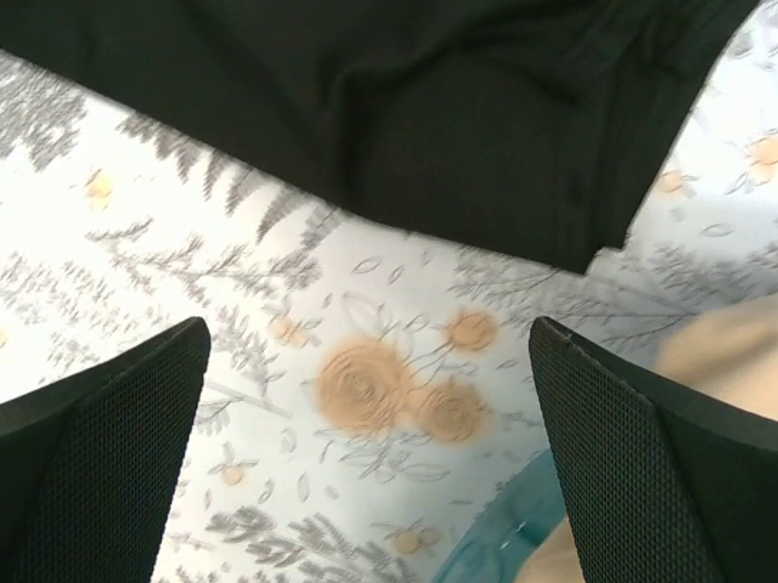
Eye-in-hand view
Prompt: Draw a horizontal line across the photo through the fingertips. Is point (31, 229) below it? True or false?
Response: False.

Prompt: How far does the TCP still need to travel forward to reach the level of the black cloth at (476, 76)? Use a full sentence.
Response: Projected onto the approach axis, the distance from the fingertips to the black cloth at (476, 76) comes to 13.3 cm.

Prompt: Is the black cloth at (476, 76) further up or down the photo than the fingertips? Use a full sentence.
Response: In the photo, the black cloth at (476, 76) appears further up.

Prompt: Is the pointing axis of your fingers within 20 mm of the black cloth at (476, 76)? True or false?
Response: False

